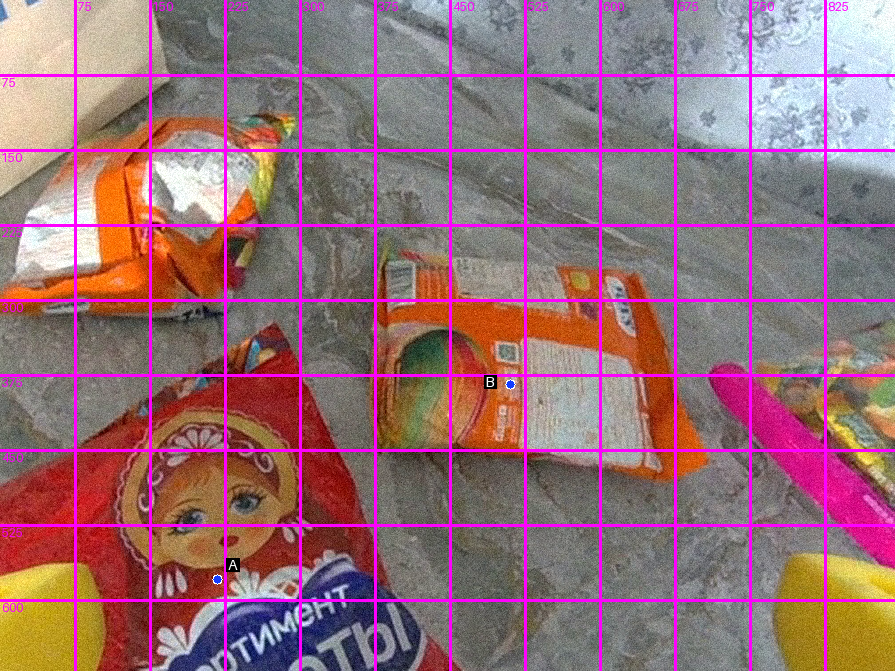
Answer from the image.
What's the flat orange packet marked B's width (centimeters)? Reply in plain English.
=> Somewhere near 15.6 cm.
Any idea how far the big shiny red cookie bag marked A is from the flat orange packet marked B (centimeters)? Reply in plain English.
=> Straight line: 15.3 cm.
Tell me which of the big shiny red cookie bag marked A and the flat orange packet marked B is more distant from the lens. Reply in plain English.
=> The flat orange packet is the more distant one.
